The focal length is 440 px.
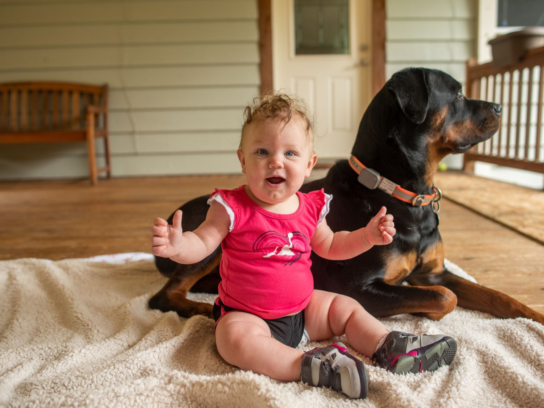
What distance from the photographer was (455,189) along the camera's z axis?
13.6 ft

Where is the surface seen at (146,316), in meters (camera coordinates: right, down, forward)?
(-0.42, 0.38, 1.46)

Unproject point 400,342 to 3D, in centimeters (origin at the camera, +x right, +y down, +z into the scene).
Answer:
(32, 34, 107)

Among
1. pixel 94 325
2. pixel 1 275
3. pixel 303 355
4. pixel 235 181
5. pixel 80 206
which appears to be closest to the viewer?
pixel 303 355

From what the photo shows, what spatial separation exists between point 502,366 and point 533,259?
125 cm

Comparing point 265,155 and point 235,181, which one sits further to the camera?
point 235,181

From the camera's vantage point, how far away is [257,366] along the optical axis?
1033 mm

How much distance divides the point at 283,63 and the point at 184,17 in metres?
1.35

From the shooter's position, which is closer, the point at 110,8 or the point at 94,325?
the point at 94,325

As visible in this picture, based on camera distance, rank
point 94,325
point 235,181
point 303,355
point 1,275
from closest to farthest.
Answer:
point 303,355 < point 94,325 < point 1,275 < point 235,181

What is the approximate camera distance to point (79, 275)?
1914 millimetres

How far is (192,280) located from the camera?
1572 millimetres

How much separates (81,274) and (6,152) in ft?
15.3

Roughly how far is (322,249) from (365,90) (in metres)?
4.85

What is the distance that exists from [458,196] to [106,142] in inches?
163

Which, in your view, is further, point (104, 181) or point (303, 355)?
point (104, 181)

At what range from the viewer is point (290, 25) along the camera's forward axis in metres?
5.53

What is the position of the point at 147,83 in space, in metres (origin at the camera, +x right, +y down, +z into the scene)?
(-1.57, -1.52, 5.53)

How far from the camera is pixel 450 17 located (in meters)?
5.35

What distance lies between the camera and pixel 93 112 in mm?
5017

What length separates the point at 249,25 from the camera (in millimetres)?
5395

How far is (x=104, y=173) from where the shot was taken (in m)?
5.70

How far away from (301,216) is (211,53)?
4772 millimetres
